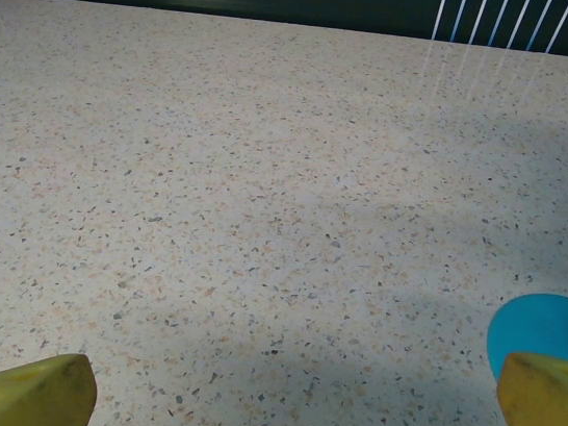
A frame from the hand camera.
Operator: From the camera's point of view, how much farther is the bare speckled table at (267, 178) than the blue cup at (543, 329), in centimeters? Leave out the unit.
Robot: 7.2
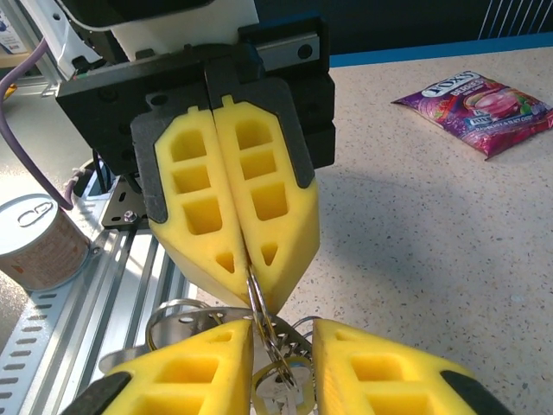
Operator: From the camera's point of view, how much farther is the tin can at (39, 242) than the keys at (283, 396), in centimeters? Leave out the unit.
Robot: 18.6
